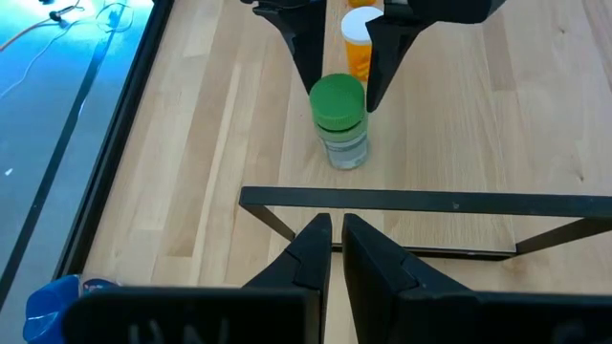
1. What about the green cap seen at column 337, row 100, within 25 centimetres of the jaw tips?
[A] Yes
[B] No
[A]
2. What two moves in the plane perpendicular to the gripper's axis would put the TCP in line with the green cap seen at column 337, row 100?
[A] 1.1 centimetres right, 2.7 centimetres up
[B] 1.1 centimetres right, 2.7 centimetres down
[A]
